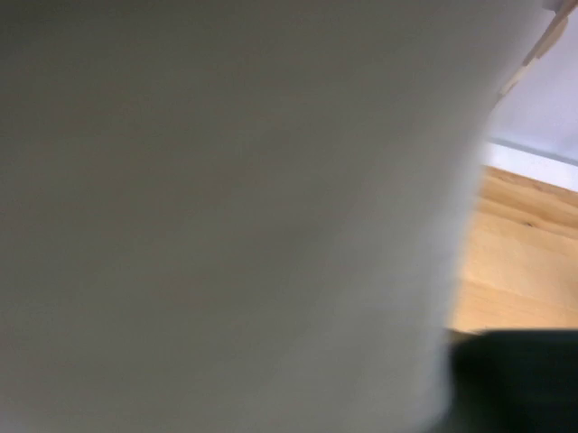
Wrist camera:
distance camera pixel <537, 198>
The camera is separated from pixel <537, 198> by 13.0 in.
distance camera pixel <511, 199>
The camera is separated from pixel <511, 199> by 13.3 in.
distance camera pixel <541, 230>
The camera is separated from pixel <541, 230> by 14.2 in.
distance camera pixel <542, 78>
The camera is separated from pixel <542, 78> by 15.4 in.
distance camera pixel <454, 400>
The camera is separated from pixel <454, 400> by 1.2 in.
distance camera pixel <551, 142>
The camera is separated from pixel <551, 142> by 17.7 in.
